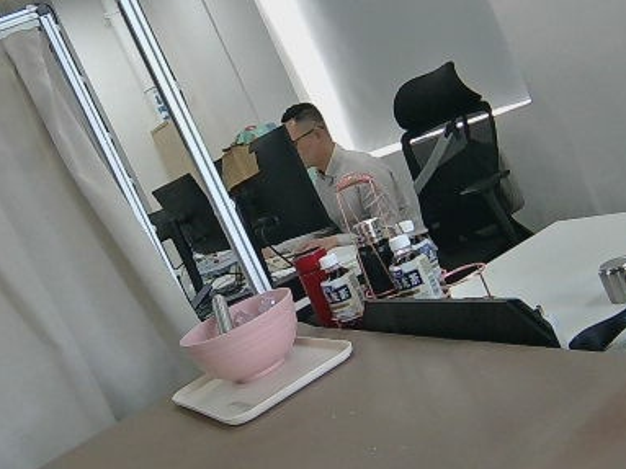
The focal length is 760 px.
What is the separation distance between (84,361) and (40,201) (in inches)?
15.03

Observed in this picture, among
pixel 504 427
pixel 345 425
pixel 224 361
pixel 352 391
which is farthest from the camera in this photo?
pixel 224 361

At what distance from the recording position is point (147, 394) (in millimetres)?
1726

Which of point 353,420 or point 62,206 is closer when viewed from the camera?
point 353,420

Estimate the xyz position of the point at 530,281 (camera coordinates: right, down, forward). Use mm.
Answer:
(375, 82, 1339)

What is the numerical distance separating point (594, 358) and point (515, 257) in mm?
787

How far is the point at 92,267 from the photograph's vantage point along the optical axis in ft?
5.674

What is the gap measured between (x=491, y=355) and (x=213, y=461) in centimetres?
35.6

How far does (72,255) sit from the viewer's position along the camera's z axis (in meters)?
1.717

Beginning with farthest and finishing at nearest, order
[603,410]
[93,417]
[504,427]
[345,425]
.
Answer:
[93,417], [345,425], [504,427], [603,410]

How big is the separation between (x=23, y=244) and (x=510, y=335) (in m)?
1.187

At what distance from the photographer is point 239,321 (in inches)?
48.60

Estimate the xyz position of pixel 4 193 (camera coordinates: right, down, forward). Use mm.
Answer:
(-701, -93, 1673)

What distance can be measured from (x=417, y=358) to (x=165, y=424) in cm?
43.9

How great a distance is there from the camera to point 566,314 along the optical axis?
3.746ft

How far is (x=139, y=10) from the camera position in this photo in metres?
1.298

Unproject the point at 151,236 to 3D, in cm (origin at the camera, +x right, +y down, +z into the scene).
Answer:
(-38.4, 0.4, 177.1)

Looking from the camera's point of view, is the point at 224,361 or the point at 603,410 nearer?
the point at 603,410

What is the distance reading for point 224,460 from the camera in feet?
2.988

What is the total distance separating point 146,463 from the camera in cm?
102.4

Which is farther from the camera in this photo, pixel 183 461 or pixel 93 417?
pixel 93 417

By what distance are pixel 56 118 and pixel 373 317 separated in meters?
0.963

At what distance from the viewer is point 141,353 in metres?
1.738
